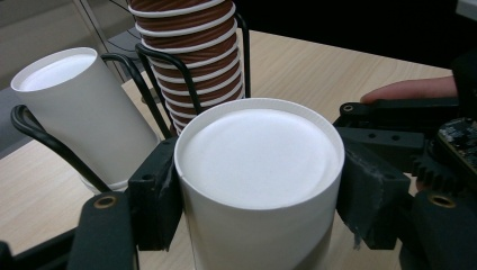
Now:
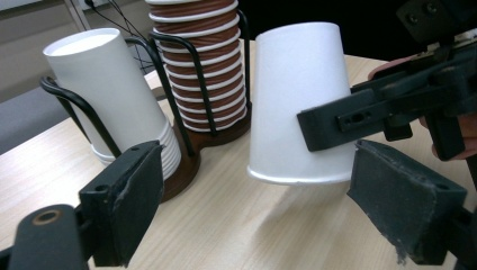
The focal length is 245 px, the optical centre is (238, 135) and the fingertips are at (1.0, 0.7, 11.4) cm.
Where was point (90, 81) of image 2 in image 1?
[66, 116]
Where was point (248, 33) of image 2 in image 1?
[247, 28]
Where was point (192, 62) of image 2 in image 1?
[183, 78]
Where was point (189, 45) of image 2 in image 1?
[178, 63]
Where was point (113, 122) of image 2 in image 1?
[95, 157]
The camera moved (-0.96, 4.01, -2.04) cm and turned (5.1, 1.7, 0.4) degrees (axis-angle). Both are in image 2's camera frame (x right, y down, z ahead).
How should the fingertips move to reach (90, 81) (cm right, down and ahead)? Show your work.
Match in image 1: (66, 116)
Lens distortion: small
Corrected for the turn = (66, 116) rotated by (-5.1, -1.7, -0.4) degrees = (55, 139)
Shift in y = 139 - 81 = 58 px
Pixels from centre = 139 - 135 = 4 px
Depth = (focal length × move down - pixels from centre × move ahead) / shift = (245 × 4.01 - 4 × (-2.04)) / 58 = (982.45 - (-8.16)) / 58 = 990.61 / 58 = 17.1 cm
Right of the camera = (x - centre x) × depth / focal length = (90 - 238) × 17.1 / 245 = -10.3 cm
Down from the camera = (y - centre y) × depth / focal length = (81 - 135) × 17.1 / 245 = -3.8 cm
Offset = (right, down, depth) - fingertips = (-10.3, -3.8, 17.1) - (1.0, 0.7, 11.4) = (-11.3, -4.5, 5.7) cm
Would closing now pinch that exact spot? no
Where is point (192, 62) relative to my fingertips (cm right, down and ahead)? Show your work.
Match in image 1: (183, 78)
Lens distortion: small
Corrected for the turn = (183, 78) rotated by (-5.1, -1.7, -0.4) degrees = (176, 101)
Shift in y = 101 - 62 = 39 px
Pixels from centre = 101 - 135 = -34 px
Depth = (focal length × move down - pixels from centre × move ahead) / shift = (245 × 4.01 - (-34) × (-2.04)) / 39 = (982.45 - 69.36) / 39 = 913.09 / 39 = 23.4 cm
Right of the camera = (x - centre x) × depth / focal length = (192 - 238) × 23.4 / 245 = -4.4 cm
Down from the camera = (y - centre y) × depth / focal length = (62 - 135) × 23.4 / 245 = -7.0 cm
Offset = (right, down, depth) - fingertips = (-4.4, -7.0, 23.4) - (1.0, 0.7, 11.4) = (-5.4, -7.7, 12.0) cm
Would closing now pinch that exact spot? no
